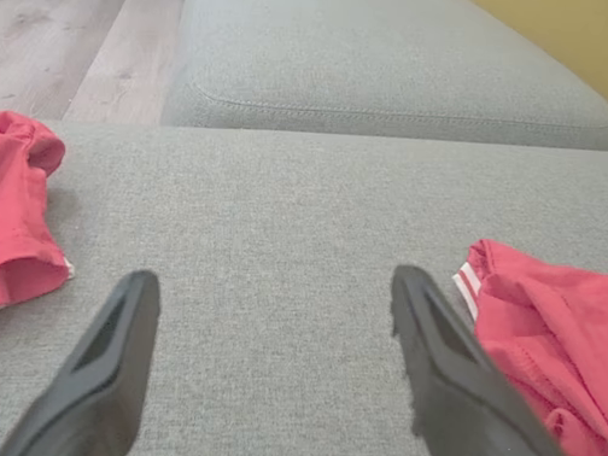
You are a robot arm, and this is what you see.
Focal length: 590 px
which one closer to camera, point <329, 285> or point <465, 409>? point <465, 409>
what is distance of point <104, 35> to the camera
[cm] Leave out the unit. 183.5
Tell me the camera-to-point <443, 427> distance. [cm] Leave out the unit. 8.2
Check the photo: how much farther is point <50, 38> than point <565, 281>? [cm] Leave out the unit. 143.8
